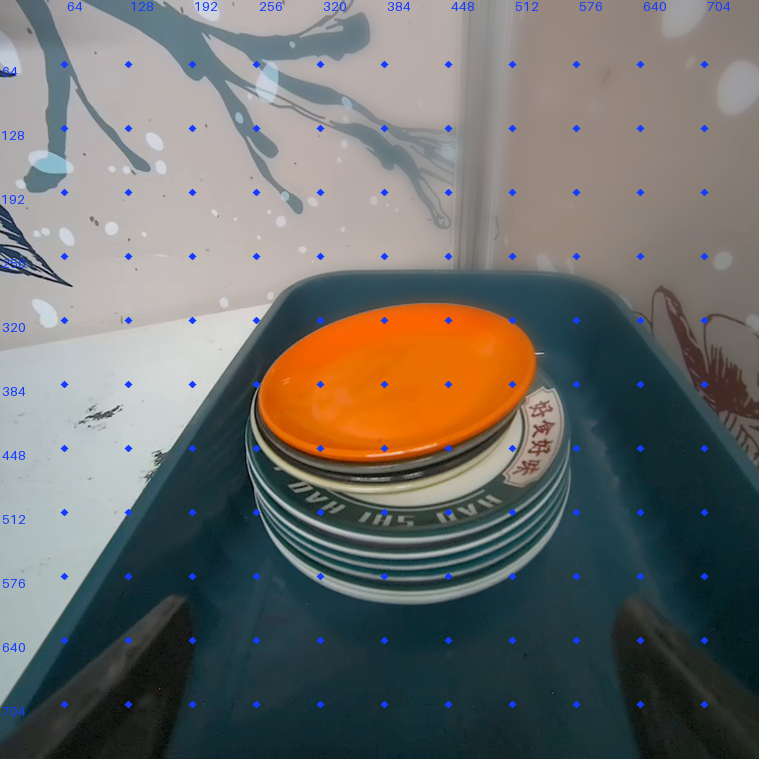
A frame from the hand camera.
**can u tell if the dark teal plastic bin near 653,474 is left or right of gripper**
right

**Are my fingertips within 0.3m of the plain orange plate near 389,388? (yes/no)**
yes

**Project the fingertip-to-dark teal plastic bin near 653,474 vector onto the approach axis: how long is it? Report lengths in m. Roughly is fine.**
around 0.12m

